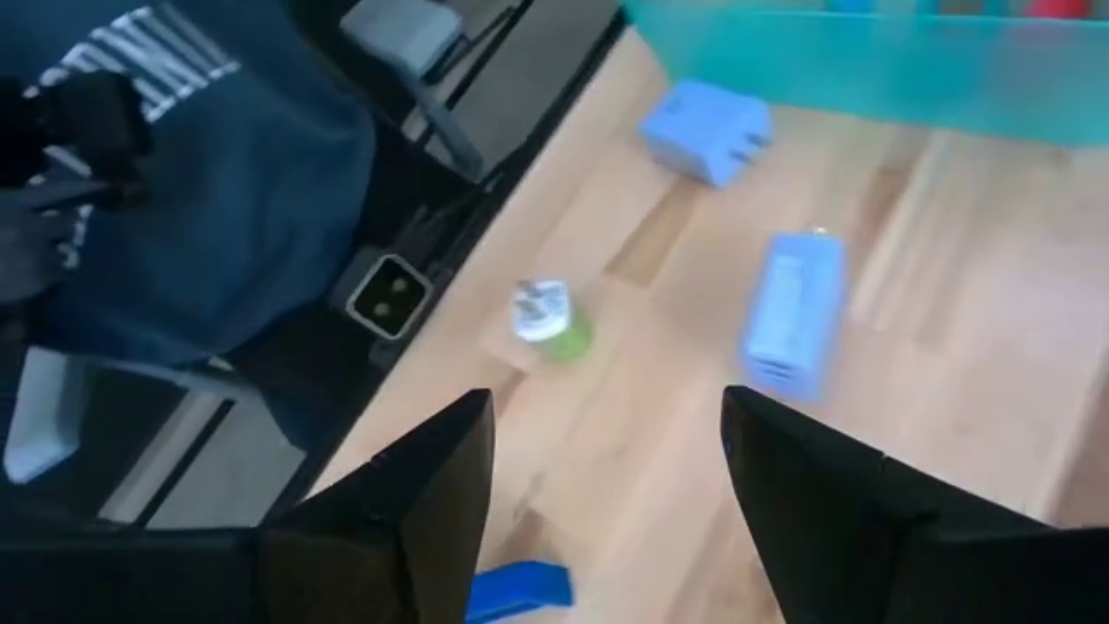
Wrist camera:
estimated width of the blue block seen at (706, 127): 2.5 in.
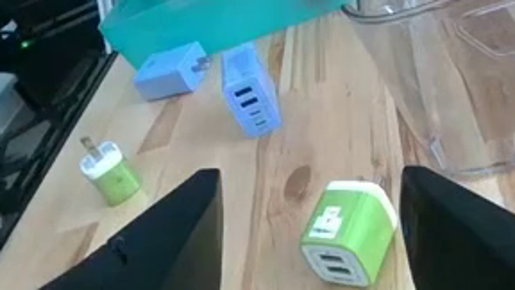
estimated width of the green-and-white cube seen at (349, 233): 1.5 in.
